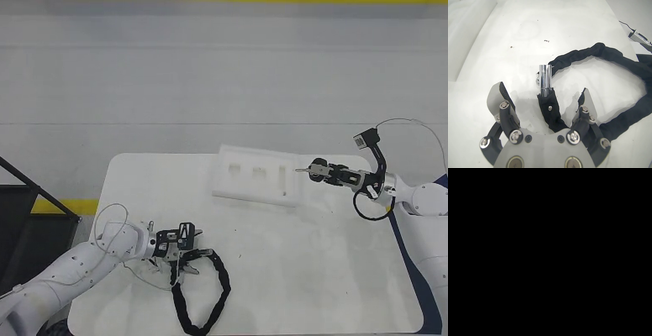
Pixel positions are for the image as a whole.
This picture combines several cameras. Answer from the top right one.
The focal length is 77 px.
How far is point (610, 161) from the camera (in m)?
0.104
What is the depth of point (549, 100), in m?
0.114
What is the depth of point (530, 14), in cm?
20.5
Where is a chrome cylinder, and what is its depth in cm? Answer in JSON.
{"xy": [545, 78], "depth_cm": 11.4}
